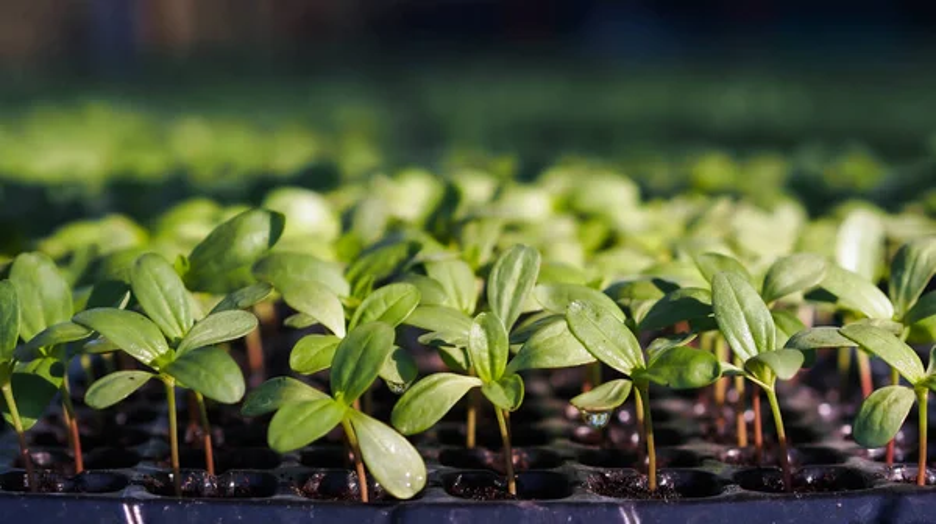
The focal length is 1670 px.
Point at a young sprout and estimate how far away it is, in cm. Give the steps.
Pixel: (476, 354)
Edge pixels: (417, 432), (526, 248)
Size in pixels = √((526 - 417)² + (432 - 248)²) = 214 px
Physical size ≈ 5.0 cm
Depth = focal length · physical size / size in pixels = 1670 · 5.0 / 214 = 39.0 cm
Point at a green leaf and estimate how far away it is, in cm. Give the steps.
Pixel: (233, 251)
Edge pixels: (191, 289), (276, 212)
Size in pixels = √((276 - 191)² + (289 - 212)²) = 115 px
Physical size ≈ 3.1 cm
Depth = focal length · physical size / size in pixels = 1670 · 3.1 / 115 = 45.0 cm
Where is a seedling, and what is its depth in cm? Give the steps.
Pixel: (169, 348)
Edge pixels: (131, 273), (212, 473)
Size in pixels = √((212 - 131)² + (473 - 273)²) = 216 px
Physical size ≈ 5.1 cm
Depth = focal length · physical size / size in pixels = 1670 · 5.1 / 216 = 39.4 cm
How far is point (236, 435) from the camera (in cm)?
46.9
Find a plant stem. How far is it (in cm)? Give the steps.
Pixel: (173, 434)
Edge pixels: (169, 378), (178, 495)
Size in pixels = √((178 - 169)² + (495 - 378)²) = 117 px
Physical size ≈ 2.8 cm
Depth = focal length · physical size / size in pixels = 1670 · 2.8 / 117 = 40.0 cm
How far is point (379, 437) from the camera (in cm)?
37.7
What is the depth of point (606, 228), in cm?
53.9
